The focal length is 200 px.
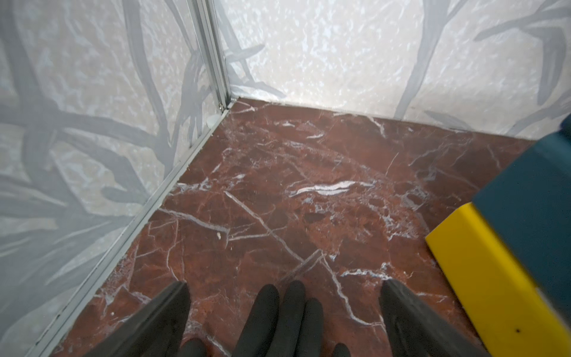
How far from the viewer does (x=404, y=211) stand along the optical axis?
10.50 inches

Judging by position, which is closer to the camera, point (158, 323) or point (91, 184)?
point (158, 323)

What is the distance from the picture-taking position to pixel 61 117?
21.6 cm

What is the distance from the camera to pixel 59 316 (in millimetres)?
239

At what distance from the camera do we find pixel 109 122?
0.262m

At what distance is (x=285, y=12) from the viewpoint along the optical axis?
0.349 metres

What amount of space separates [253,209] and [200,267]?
88 mm

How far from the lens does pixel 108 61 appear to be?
9.83 inches

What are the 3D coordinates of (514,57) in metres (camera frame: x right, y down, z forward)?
(0.362, -0.176, 0.313)

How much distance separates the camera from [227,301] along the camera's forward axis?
8.04 inches

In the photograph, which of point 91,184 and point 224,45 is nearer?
point 91,184

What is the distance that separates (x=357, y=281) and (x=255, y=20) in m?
0.425

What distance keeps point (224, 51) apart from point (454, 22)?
40.2 cm

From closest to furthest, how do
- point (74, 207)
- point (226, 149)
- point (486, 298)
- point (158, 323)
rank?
1. point (158, 323)
2. point (486, 298)
3. point (74, 207)
4. point (226, 149)

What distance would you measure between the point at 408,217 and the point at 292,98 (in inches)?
12.74

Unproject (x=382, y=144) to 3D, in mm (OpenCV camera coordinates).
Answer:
(171, -54, 348)

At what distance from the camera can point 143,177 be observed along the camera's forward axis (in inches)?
12.68

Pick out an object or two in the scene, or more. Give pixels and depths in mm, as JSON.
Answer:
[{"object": "black glove", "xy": [278, 311], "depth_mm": 187}]
